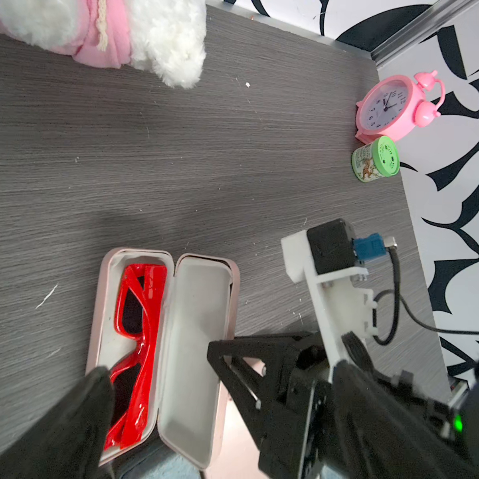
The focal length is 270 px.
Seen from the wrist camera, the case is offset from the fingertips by 3 cm left.
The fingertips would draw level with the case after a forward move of 13 cm.
